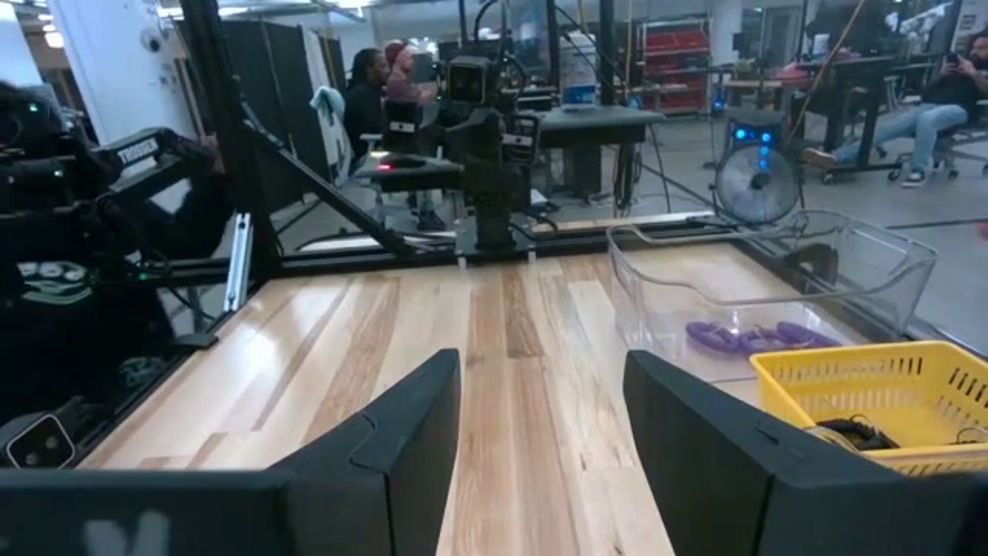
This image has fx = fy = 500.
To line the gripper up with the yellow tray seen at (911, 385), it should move 0.309 metres right and 0.154 metres down.
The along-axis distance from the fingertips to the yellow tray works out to 0.235 metres.
